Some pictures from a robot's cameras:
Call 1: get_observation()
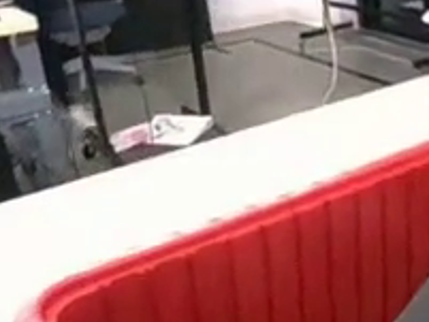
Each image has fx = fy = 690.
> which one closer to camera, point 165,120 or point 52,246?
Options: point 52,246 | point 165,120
point 52,246
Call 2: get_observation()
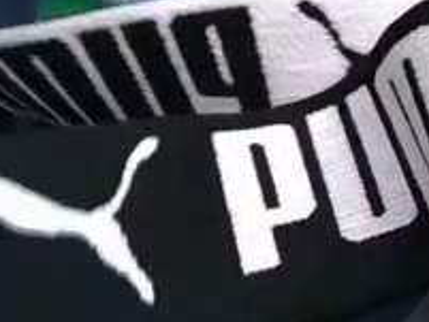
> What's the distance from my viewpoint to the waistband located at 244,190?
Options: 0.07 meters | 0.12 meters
0.12 meters
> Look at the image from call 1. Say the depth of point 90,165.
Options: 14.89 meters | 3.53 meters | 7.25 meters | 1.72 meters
3.53 meters
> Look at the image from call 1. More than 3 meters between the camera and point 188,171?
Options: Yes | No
No
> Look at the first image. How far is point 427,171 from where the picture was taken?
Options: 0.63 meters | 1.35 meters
0.63 meters
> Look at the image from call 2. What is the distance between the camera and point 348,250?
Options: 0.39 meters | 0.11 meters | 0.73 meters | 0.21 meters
0.11 meters
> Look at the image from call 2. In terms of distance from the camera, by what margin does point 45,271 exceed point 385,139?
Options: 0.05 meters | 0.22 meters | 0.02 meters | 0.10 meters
0.02 meters
